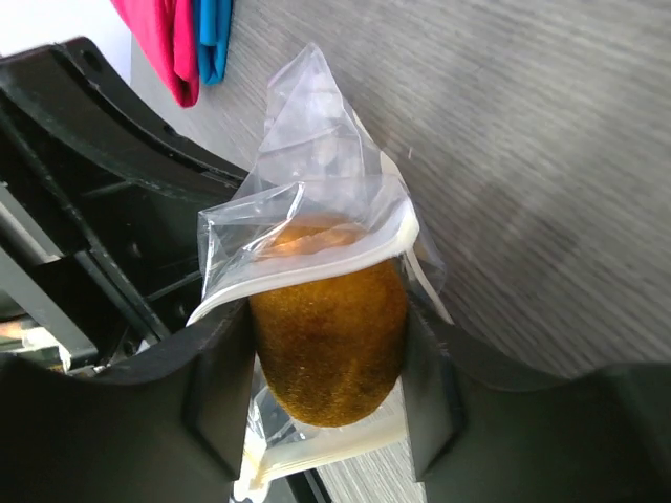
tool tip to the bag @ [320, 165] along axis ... 39 millimeters.
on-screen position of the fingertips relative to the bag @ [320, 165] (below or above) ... Below.
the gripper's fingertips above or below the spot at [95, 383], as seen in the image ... Above.
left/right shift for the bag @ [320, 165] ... Left: 4 millimeters.
